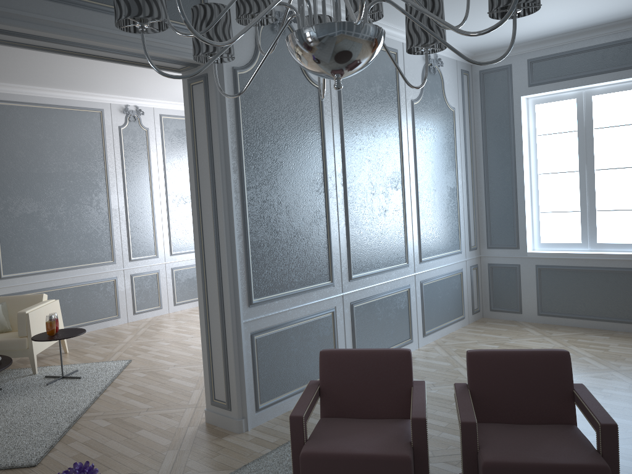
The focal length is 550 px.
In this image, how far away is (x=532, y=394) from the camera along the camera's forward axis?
7.99ft

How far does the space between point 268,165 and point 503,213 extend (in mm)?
3088

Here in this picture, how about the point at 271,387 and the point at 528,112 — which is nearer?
the point at 271,387

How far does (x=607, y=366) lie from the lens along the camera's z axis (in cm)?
406

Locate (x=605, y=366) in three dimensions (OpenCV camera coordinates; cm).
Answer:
(215, 103, 406)

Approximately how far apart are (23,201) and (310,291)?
375 centimetres

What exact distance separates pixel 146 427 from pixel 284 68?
2.46m

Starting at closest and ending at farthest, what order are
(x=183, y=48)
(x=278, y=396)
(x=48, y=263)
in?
(x=183, y=48)
(x=278, y=396)
(x=48, y=263)

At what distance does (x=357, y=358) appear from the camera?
264 cm

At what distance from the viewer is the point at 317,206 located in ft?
12.5

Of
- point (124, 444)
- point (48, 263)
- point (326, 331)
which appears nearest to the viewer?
point (124, 444)

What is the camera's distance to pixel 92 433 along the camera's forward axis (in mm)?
3406

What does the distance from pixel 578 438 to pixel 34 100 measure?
5936mm

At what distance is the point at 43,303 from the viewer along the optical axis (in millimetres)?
5101

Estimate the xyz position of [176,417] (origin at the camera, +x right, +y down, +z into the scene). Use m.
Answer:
(-0.91, 1.24, 3.58)

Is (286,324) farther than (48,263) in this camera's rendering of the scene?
No

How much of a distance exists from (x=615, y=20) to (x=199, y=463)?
477cm

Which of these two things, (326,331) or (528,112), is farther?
(528,112)

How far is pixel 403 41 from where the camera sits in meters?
4.69

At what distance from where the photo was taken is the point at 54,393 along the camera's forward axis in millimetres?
4185

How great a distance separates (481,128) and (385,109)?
167cm

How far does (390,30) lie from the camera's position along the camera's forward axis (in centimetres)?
451

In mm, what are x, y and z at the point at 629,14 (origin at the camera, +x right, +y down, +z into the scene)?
(2613, -1776, 4564)
